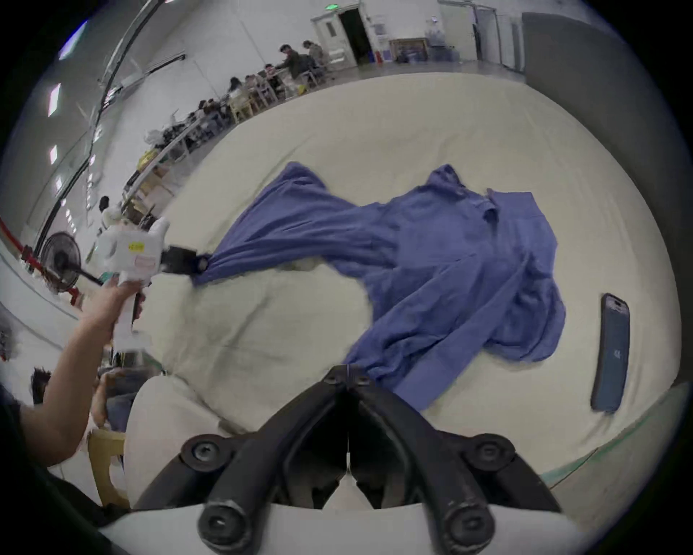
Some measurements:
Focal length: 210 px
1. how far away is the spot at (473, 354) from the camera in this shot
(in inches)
About 6.7 inches
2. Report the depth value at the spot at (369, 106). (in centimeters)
About 51.3 centimeters
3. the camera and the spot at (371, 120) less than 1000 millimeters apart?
Yes
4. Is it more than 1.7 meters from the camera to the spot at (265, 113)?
No
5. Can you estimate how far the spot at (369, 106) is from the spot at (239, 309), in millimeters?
About 689 millimeters
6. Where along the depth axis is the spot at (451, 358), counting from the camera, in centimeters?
About 17.6 centimeters
